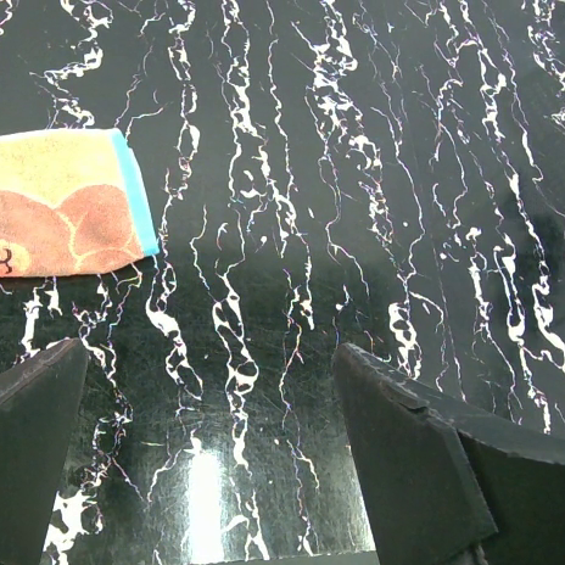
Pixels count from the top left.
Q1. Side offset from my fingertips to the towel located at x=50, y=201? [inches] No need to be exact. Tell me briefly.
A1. Looks like 5 in left.

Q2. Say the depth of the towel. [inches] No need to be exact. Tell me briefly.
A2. 15 in from the camera.

